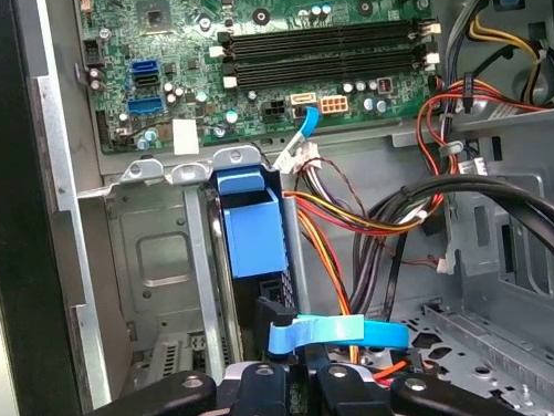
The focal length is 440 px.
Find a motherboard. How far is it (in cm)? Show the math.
Pixel: (225, 20)
Edges: (82, 33), (431, 33)
Span in the image = 431 - 82 = 349 px
Actual span ~ 24.1 cm
Depth = focal length * actual span / span in the image = 440 * 24.1 / 349 = 30.4 cm
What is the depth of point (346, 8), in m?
0.314
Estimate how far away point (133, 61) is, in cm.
29.5
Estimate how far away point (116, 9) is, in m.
0.294
